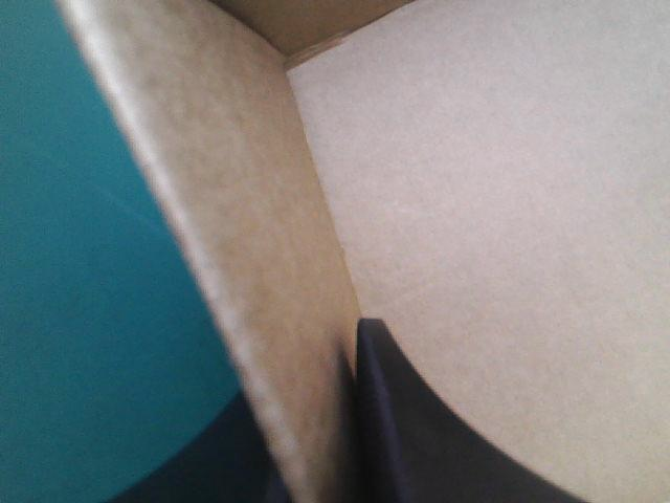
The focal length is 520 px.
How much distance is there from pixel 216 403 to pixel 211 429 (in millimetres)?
144

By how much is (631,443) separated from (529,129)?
0.398 feet

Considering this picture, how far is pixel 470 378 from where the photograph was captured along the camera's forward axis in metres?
0.196

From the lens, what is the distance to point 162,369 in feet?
0.697

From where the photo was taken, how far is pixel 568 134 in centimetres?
18.8

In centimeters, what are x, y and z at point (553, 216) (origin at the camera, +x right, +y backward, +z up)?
(8.1, -19.0, 0.3)

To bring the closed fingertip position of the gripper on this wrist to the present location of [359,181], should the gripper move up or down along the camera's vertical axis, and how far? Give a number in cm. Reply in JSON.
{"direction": "up", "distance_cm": 4.8}

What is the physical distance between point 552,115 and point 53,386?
0.225m

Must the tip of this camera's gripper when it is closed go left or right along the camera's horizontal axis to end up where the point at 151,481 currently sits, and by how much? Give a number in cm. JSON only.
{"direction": "left", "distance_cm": 2.3}

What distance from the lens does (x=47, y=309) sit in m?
0.217

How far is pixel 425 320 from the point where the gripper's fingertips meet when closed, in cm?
8.4

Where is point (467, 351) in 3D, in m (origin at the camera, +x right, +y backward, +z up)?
(0.052, -0.196, -0.048)

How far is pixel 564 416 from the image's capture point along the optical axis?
0.194 meters

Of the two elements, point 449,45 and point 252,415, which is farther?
point 449,45

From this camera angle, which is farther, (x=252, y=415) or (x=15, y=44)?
(x=15, y=44)

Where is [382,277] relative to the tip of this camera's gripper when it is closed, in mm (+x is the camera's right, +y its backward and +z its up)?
(18, -77, 12)

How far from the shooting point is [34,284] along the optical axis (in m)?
0.217

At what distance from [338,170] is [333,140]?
11 millimetres

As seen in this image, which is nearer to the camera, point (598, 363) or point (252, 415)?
point (252, 415)

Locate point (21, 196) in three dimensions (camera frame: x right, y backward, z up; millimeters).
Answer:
(-127, -216, 12)

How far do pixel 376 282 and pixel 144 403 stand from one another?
108 mm

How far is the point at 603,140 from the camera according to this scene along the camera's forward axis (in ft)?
0.613

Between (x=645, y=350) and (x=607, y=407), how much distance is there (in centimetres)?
2.5

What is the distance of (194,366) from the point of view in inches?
8.31

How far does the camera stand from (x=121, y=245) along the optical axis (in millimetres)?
212
